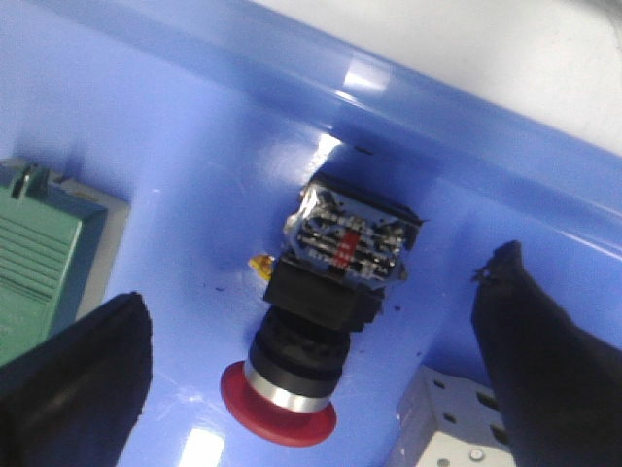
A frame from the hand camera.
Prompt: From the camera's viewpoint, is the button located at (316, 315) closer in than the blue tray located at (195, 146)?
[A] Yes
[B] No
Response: A

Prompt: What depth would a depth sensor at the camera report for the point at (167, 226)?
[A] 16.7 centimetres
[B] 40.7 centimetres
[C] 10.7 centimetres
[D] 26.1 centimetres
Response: A

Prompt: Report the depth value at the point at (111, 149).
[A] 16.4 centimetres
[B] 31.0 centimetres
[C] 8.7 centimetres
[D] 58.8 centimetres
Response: A

